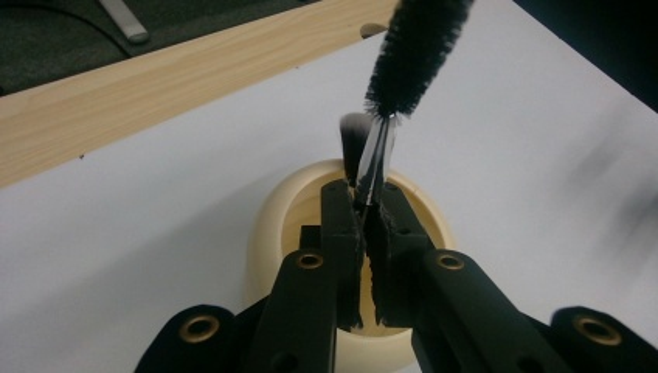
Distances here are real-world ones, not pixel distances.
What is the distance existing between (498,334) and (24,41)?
1446 millimetres

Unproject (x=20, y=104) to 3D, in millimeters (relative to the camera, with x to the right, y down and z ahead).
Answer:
(-247, -66, 268)

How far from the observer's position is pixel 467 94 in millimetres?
380

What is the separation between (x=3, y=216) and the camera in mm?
210

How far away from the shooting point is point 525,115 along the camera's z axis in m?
0.387

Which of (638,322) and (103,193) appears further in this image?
(638,322)

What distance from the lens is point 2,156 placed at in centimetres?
24.7

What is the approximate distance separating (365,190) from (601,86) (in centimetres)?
52.5

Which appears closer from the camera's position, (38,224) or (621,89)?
(38,224)

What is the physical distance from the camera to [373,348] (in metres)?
0.133

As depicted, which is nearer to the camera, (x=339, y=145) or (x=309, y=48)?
(x=339, y=145)

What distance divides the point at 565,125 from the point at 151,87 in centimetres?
45.3

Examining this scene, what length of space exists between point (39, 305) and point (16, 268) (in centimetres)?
2.8

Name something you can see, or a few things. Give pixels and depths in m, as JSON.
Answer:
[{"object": "brush", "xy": [415, 53], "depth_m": 0.076}]

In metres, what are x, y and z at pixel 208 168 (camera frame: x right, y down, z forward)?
(-0.093, -0.014, 0.260)

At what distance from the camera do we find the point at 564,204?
335 millimetres

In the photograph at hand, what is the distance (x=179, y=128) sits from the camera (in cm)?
27.0

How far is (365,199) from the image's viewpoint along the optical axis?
0.103 m
